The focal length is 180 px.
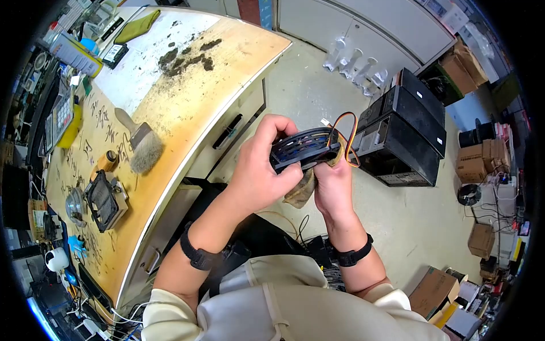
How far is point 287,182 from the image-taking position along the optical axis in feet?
0.60

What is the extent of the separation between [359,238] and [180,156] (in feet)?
1.00

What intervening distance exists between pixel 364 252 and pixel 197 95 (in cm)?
37.9

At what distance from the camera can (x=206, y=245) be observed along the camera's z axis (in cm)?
20.6

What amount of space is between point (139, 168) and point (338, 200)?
0.29m

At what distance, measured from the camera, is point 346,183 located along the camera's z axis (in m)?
0.23

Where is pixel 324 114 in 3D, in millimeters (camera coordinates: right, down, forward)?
(312, -337, 998)

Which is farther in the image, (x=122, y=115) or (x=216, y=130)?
(x=216, y=130)

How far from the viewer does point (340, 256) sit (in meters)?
0.25

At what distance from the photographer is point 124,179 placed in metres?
0.24

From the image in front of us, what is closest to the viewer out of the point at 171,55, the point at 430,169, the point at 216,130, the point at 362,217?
the point at 171,55

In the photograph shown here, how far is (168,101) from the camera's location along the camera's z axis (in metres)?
0.25

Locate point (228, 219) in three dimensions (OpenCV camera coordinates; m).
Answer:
(-0.054, 0.061, 0.209)

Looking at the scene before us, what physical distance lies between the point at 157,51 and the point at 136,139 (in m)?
0.21

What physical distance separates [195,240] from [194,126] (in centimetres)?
16.7

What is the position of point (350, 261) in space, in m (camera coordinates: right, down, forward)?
(0.130, 0.148, 0.241)

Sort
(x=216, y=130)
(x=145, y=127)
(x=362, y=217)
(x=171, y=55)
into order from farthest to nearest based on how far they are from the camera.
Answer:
(x=362, y=217)
(x=216, y=130)
(x=171, y=55)
(x=145, y=127)

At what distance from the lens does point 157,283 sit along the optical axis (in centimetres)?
19.7

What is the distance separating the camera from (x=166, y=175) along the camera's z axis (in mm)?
240

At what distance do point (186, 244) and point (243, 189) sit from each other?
120mm

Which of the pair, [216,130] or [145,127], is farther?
[216,130]

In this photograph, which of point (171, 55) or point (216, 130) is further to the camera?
point (216, 130)

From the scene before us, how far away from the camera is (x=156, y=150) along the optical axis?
0.23 metres
